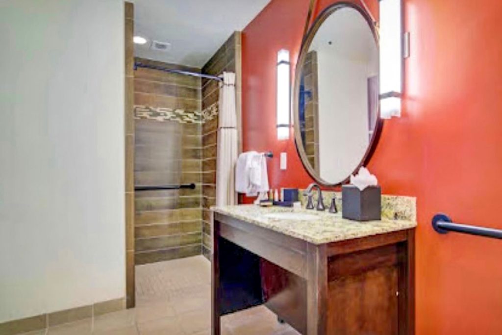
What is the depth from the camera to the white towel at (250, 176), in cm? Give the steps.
Edges: (252, 151), (252, 196)
Physical span parallel to the image plane ≈ 37.6 cm
Span in the image = 196 − 151 = 45 px
Focal length ≈ 290 px
Distance from the camera = focal length × physical span / span in the image = 290 × 37.6 / 45 = 242.3 cm
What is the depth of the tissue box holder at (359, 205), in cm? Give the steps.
Edges: (341, 203), (381, 203)
Physical span parallel to the image plane ≈ 18.0 cm
Span in the image = 381 − 341 = 40 px
Distance from the camera = focal length × physical span / span in the image = 290 × 18.0 / 40 = 130.5 cm
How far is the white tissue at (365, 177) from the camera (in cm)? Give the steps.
Edges: (359, 168), (377, 185)
Physical span parallel to the image plane ≈ 11.2 cm
Span in the image = √((377 − 359)² + (185 − 168)²) = 25 px
Distance from the camera = focal length × physical span / span in the image = 290 × 11.2 / 25 = 129.9 cm
